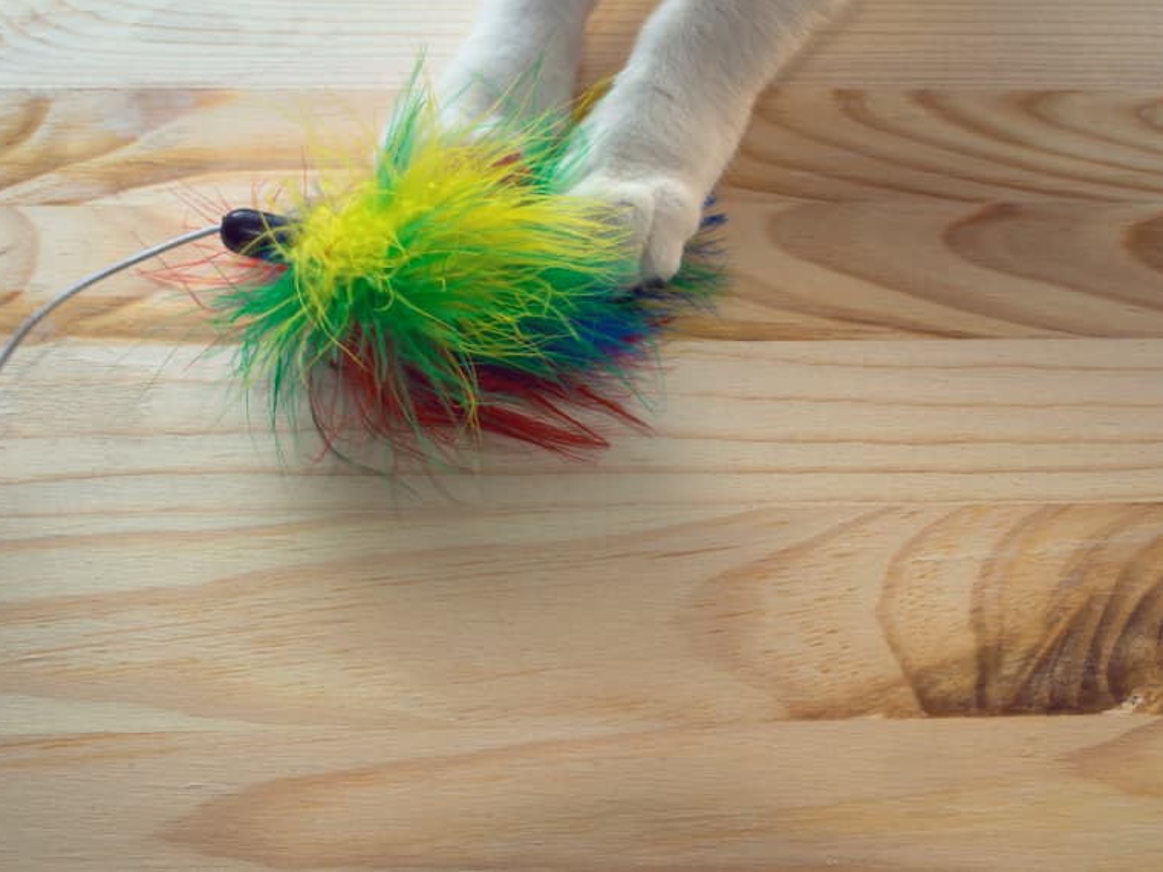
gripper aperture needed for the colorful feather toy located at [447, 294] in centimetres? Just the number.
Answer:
10.3
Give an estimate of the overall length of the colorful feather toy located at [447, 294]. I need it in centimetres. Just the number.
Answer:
14.5
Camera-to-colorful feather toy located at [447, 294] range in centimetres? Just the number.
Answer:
43.9
